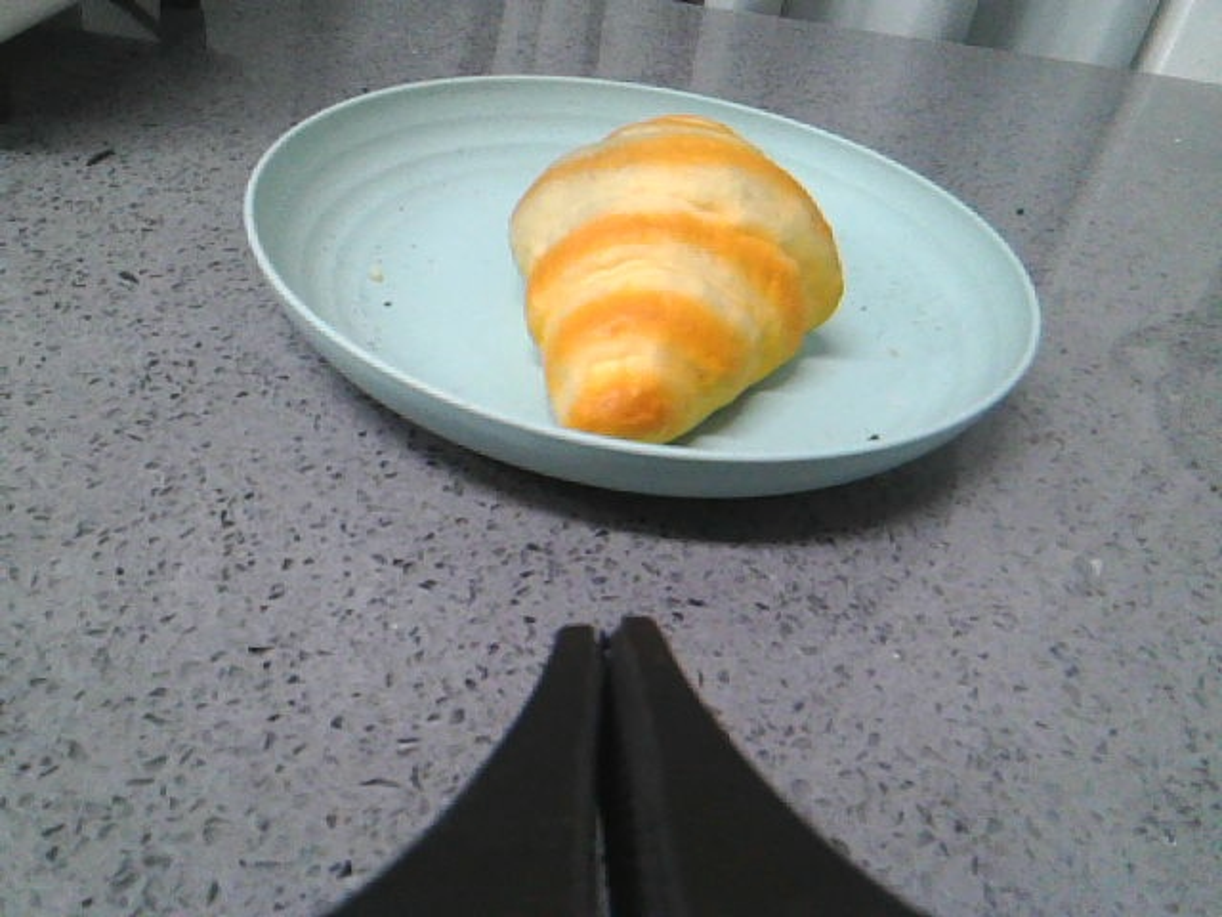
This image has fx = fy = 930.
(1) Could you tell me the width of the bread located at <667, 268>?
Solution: Best guess: 0.077 meters.
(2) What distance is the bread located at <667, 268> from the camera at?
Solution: It's 0.208 meters away.
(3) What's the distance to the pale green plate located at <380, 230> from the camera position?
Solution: 0.266 meters from the camera.
